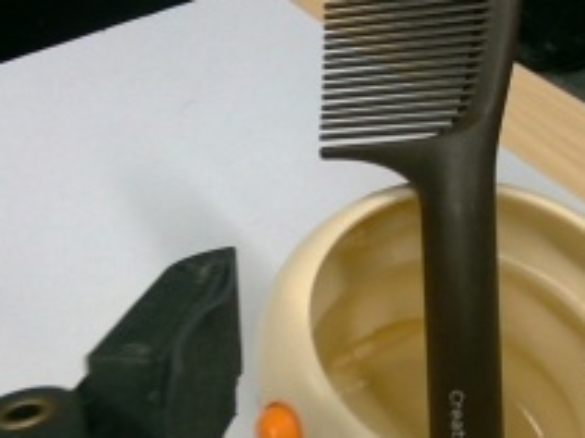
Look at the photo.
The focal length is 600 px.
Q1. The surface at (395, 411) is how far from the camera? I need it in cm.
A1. 19.6 centimetres

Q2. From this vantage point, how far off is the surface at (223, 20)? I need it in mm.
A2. 417 millimetres

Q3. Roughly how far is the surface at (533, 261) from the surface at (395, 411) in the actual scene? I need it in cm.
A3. 6.9 centimetres

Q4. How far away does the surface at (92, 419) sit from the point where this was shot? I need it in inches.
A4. 2.7 inches

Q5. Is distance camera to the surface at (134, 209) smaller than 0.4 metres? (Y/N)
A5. Y

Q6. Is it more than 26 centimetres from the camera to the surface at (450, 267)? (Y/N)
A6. N

